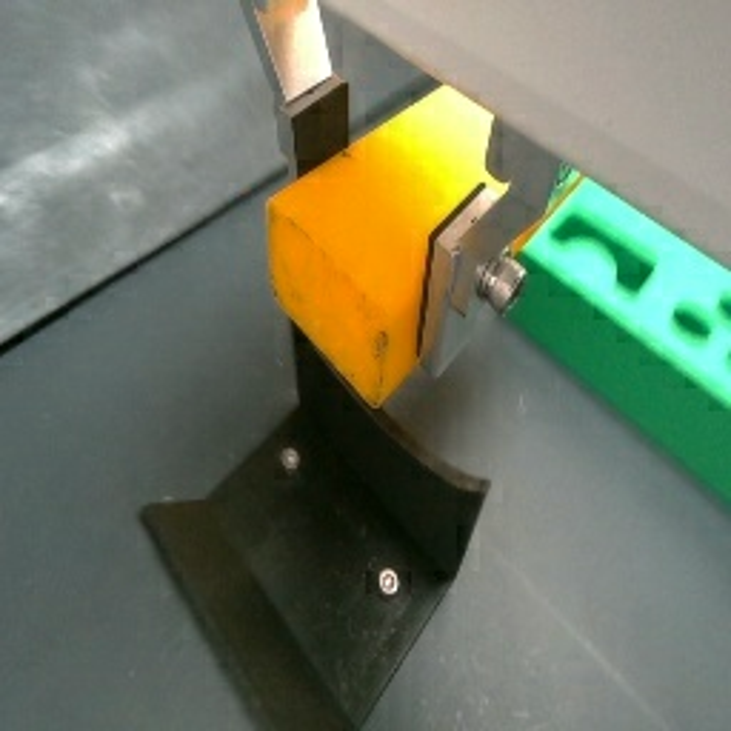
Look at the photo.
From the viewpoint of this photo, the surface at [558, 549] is 244 millimetres away.
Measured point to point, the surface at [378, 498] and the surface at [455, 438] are 62 millimetres apart.
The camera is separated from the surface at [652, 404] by 266 millimetres.
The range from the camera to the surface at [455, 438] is 278 millimetres.
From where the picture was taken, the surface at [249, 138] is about 397 millimetres away.
